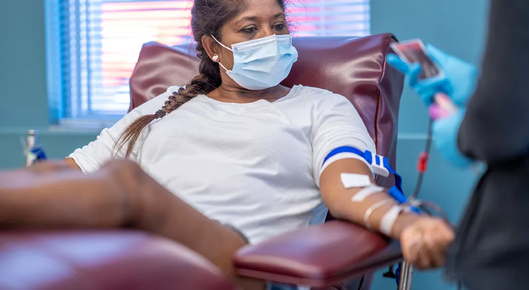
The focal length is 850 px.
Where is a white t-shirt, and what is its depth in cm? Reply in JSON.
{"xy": [241, 156], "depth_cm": 166.2}
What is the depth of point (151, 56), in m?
2.043
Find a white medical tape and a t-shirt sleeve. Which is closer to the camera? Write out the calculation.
White medical tape: at (366, 193), depth ≈ 143.3 cm
T-shirt sleeve: at (113, 133), depth ≈ 182.0 cm
Compare the depths: 143.3 < 182.0
Answer: white medical tape
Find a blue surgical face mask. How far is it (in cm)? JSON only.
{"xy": [261, 62], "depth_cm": 177.1}
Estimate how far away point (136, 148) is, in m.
1.806
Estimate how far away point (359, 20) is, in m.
2.361
